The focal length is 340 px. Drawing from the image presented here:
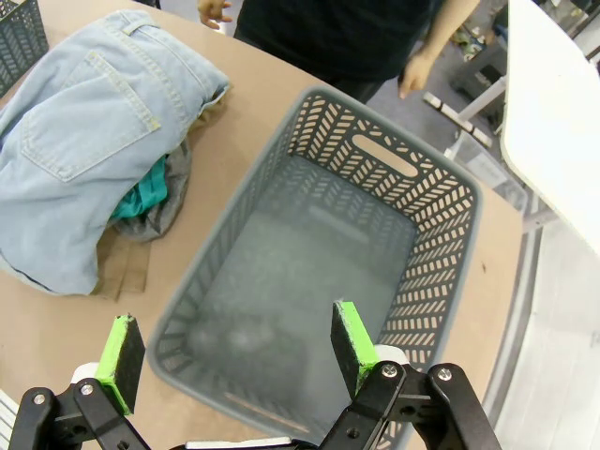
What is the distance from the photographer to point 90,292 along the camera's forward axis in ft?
1.032

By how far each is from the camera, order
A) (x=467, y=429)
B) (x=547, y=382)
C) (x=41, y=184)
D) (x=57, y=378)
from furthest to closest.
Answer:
(x=547, y=382)
(x=57, y=378)
(x=41, y=184)
(x=467, y=429)

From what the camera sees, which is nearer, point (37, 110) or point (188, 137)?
point (37, 110)

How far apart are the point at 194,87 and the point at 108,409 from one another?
0.329 m

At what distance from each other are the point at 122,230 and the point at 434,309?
33.9 cm

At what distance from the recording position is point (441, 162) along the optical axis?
0.337 m

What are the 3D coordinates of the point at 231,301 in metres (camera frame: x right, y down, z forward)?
(-0.075, 0.074, 0.359)

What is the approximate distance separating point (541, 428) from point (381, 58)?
1.510m

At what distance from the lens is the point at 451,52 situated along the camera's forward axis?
203.7cm

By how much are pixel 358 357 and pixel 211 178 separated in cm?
33.6

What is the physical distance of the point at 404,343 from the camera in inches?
12.84

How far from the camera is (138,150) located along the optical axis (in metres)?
0.287

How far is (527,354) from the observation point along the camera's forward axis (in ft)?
4.417

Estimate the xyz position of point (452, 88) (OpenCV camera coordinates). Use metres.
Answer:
(0.969, -0.919, 1.887)

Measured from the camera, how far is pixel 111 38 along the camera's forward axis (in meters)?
0.281

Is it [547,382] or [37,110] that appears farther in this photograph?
[547,382]

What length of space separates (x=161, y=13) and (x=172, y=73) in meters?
0.274

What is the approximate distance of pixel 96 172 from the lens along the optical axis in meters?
0.265

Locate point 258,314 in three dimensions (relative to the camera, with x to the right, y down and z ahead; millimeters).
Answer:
(-46, 89, 362)

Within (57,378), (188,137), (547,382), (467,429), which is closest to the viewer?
(467,429)

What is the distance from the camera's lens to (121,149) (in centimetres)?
27.6

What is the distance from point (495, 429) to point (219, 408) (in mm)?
1634
